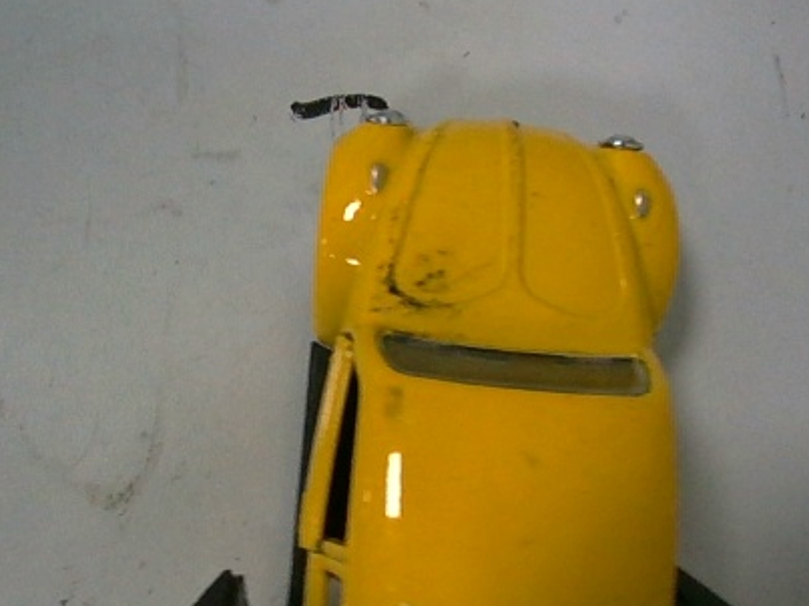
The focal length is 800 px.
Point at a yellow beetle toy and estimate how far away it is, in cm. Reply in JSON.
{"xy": [492, 516], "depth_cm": 7.8}
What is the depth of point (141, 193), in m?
0.125
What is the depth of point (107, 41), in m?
0.127
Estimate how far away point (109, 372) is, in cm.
12.1
